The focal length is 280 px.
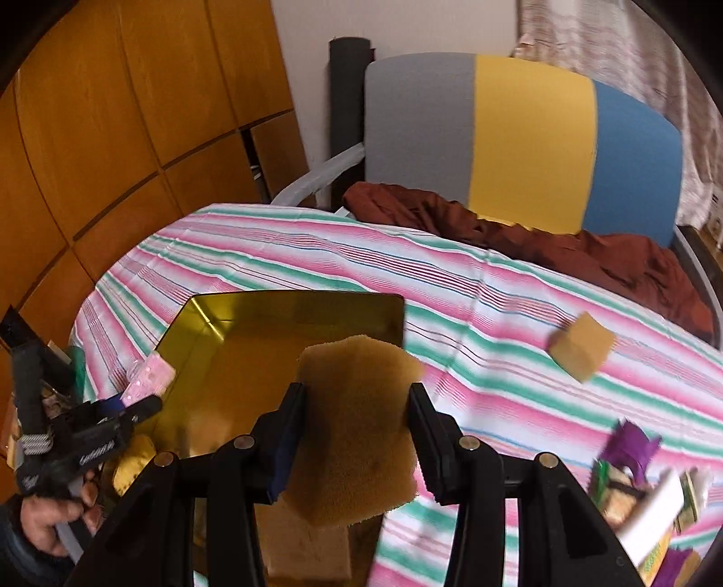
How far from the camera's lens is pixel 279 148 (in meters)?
1.09

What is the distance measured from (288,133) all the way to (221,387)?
1288 mm

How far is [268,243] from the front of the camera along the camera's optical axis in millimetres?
465

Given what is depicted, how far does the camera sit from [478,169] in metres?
0.70

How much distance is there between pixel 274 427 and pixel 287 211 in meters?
0.52

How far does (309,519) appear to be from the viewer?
0.09m

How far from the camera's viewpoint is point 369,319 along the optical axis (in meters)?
0.29

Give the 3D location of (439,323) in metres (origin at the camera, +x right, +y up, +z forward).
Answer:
(0.091, -0.009, 0.291)

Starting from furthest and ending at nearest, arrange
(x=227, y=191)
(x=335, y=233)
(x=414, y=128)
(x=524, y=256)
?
(x=227, y=191) → (x=414, y=128) → (x=335, y=233) → (x=524, y=256)

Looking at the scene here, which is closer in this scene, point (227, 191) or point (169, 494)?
point (169, 494)

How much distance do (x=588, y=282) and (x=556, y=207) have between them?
0.49m

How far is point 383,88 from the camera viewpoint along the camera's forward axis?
2.271 feet

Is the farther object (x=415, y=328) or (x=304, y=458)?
(x=415, y=328)

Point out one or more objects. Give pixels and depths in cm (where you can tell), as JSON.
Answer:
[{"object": "tan sponge cube", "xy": [581, 346], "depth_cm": 20.7}, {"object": "roller", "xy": [152, 375], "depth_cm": 21.0}, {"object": "wooden cabinet", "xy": [113, 136]}, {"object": "flat brown sponge", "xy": [357, 434], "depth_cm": 9.9}]

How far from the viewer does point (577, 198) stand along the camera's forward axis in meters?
0.57

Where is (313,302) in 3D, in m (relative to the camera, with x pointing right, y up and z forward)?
(-0.045, 0.014, 0.293)

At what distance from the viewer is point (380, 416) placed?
10.3 cm

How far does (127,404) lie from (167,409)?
0.07 meters
